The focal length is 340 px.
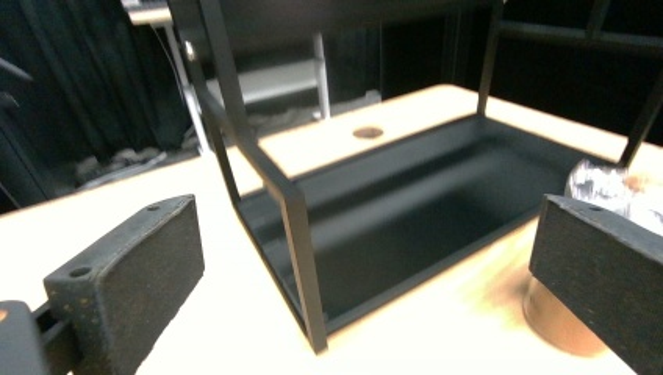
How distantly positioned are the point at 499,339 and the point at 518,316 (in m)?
0.03

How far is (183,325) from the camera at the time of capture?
0.24m

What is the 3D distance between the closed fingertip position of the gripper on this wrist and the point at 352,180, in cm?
24.0

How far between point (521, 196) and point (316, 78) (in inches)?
51.40

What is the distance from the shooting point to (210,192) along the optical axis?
0.38m

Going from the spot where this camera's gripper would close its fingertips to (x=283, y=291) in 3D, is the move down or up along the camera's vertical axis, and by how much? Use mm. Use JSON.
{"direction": "down", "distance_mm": 68}

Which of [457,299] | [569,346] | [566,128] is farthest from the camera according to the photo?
[566,128]

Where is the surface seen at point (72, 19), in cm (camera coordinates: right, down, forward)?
(-123.8, -80.9, 161.4)

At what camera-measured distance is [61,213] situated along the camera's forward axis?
366 millimetres

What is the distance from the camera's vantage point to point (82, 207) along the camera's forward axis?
1.230 ft

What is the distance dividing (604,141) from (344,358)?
401 millimetres

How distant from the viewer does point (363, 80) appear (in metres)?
2.24

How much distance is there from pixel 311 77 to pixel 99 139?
4.171 feet

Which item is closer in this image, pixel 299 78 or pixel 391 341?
pixel 391 341

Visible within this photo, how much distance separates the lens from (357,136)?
46.7cm

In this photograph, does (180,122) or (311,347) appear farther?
(180,122)

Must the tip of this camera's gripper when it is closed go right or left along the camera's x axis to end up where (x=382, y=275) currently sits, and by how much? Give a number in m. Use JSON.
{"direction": "right", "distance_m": 0.028}

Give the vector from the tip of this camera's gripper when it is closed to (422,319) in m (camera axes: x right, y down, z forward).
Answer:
(0.053, 0.083, 0.119)

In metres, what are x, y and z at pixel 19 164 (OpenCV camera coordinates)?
(-1.128, -0.085, 1.220)

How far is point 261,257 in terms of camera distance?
286 millimetres

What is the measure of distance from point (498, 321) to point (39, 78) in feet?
7.09

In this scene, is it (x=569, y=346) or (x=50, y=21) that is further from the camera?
(x=50, y=21)

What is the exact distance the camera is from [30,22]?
1.54m

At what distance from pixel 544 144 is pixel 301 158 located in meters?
0.29

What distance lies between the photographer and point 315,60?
148.6 cm

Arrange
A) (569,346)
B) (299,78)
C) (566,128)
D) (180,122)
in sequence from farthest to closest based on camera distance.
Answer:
(180,122) > (299,78) > (566,128) > (569,346)

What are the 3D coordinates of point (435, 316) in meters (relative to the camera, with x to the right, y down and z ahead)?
(0.072, 0.088, 0.233)
